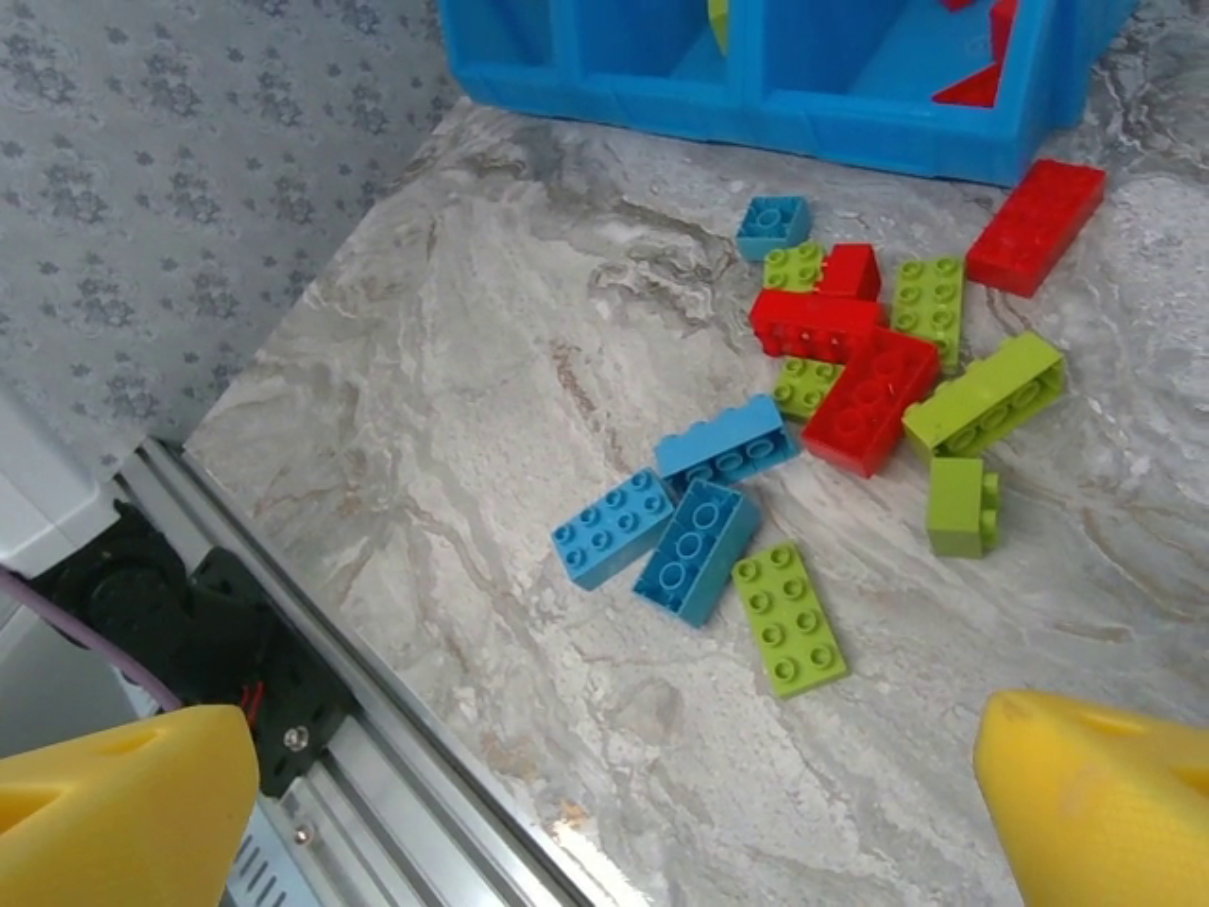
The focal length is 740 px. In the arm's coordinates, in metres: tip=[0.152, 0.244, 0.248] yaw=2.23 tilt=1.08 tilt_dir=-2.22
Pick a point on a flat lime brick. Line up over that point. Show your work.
Flat lime brick: at (790, 616)
Going straight down, the gripper lands at: (907, 857)
Gap right in the image ≈ -0.026 m
Gap up in the image ≈ 0.094 m
Image right, in the arm's axes = (cos(yaw), sin(yaw)) = (cos(2.23), sin(2.23)) = (-0.612, 0.790)
Image up, in the arm's axes = (-sin(yaw), cos(yaw)) = (-0.790, -0.612)
Move = gap right × image right + gap up × image up = -0.026 × (-0.612, 0.790) + 0.094 × (-0.790, -0.612) = (-0.058, -0.078) m
Goal = tip + move = (0.152, 0.244) + (-0.058, -0.078) = (0.094, 0.166) m
Distance to move = √((-0.058)² + (-0.078)²) = 0.097 m
Lined up before moving (within 0.02 m)? 0.097 ≥ 0.02, so no
